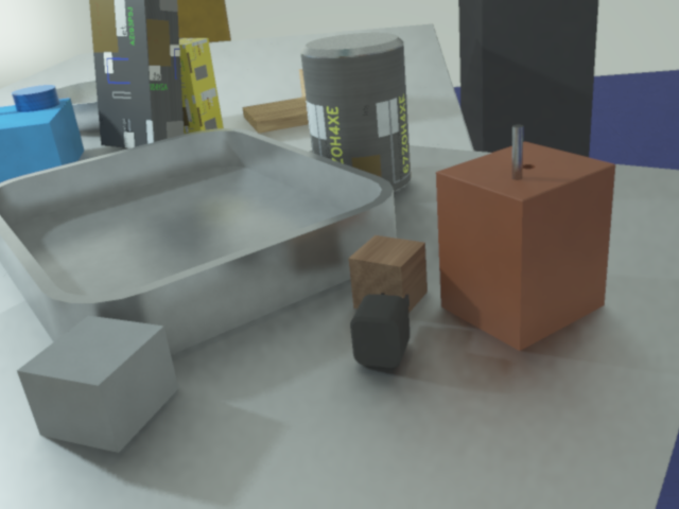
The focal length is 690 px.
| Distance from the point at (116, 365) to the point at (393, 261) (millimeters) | 142 |
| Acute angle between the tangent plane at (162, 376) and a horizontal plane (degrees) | 90 |
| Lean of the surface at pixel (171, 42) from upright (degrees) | 0 |
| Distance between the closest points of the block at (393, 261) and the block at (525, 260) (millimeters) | 13 |
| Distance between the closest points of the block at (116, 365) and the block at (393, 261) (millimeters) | 102 |
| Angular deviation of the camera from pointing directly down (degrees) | 64 |
